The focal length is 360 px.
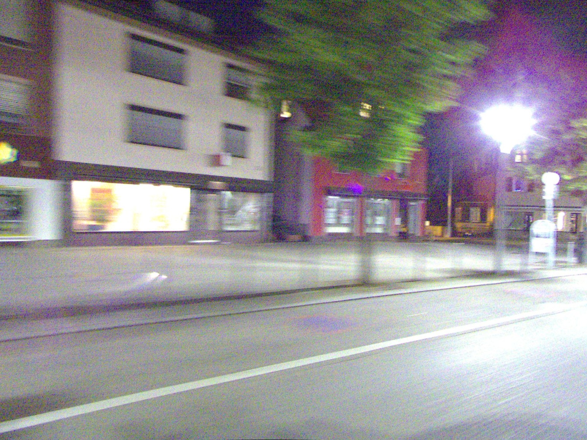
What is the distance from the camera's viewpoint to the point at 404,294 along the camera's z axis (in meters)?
7.44

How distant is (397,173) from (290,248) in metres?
10.9

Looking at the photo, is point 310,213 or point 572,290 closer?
point 572,290

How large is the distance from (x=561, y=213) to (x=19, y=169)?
1787 inches

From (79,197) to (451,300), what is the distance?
13.6 meters

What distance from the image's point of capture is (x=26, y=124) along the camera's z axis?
12.1m

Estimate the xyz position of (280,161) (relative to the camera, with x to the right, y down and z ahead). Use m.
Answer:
(-0.85, -3.52, 22.81)

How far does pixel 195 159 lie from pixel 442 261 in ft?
36.6

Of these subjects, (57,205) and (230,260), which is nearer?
(230,260)

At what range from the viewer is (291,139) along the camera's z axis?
930 centimetres

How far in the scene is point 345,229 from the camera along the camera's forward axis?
22528mm

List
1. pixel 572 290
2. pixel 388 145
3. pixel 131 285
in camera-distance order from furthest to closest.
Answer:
pixel 572 290, pixel 388 145, pixel 131 285

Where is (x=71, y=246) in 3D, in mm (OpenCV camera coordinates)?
(-8195, 925, 12872)

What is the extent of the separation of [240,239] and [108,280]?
10.6m

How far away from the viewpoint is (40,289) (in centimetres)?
658

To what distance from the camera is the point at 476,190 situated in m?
45.7

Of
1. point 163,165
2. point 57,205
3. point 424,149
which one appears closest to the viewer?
point 57,205

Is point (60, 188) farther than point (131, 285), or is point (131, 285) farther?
point (60, 188)

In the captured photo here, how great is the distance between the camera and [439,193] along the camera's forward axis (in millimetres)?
49456

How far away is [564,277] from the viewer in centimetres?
1091

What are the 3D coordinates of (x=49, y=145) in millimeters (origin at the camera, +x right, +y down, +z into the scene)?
(-8819, -2598, 12596)

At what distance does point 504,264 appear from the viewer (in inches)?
527

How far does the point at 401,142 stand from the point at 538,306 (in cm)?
400
